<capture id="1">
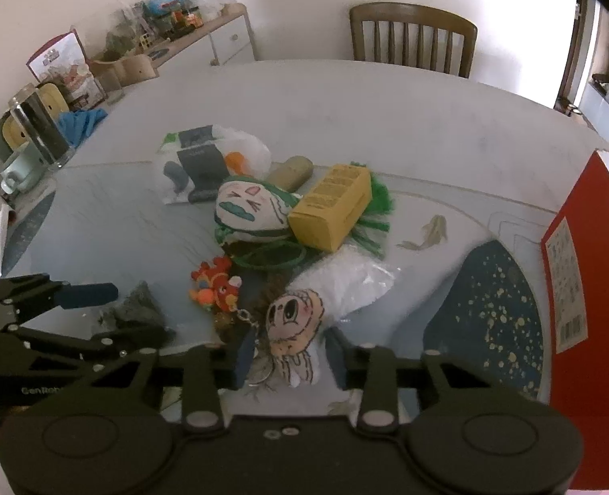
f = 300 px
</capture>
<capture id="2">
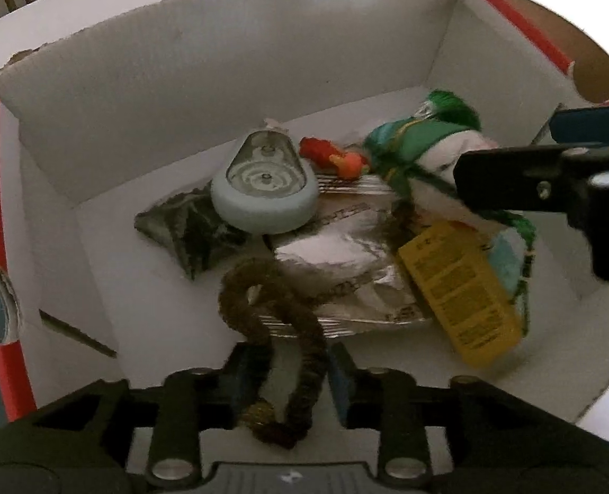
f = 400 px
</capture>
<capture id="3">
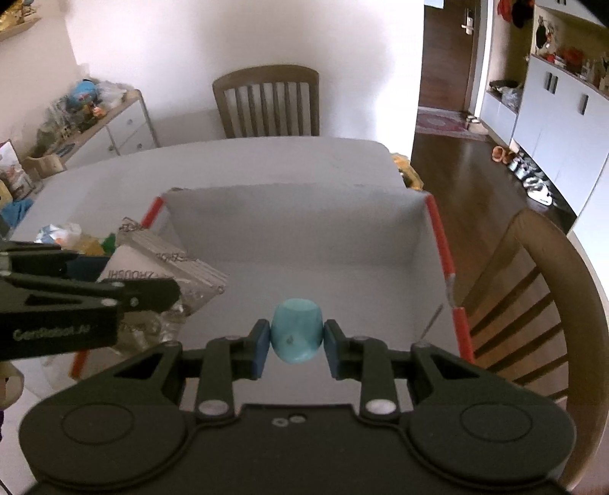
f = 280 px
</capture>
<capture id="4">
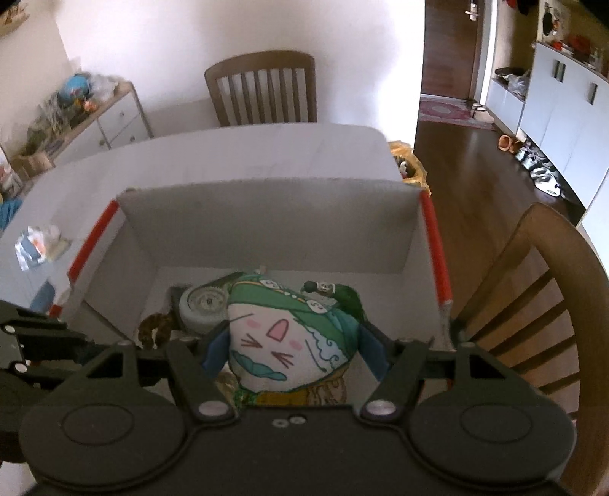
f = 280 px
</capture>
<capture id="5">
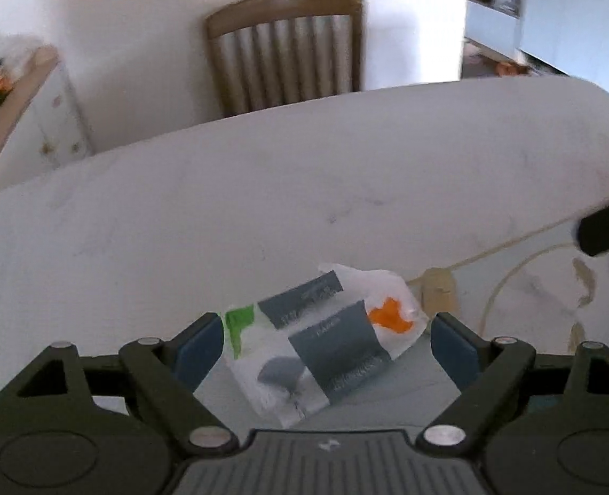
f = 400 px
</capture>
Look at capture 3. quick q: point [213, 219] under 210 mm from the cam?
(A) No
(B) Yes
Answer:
A
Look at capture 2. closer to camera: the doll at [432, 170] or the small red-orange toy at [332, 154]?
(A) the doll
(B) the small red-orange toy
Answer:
A
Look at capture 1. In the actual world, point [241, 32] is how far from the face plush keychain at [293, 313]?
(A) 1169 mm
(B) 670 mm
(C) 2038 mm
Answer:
A
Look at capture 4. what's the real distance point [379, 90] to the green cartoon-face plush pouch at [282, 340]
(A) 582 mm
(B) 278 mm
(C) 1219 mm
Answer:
C
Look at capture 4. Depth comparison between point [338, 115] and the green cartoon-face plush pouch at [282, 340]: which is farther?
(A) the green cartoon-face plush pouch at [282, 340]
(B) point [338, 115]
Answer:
B
